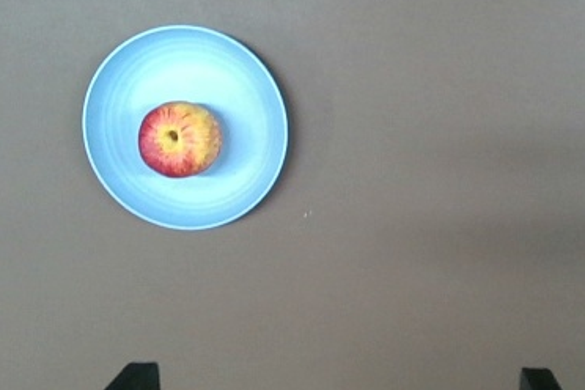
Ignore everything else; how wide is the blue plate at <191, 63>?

Approximately 19.8 cm

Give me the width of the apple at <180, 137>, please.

Approximately 7.4 cm

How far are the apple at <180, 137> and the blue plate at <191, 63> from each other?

Approximately 8.7 cm

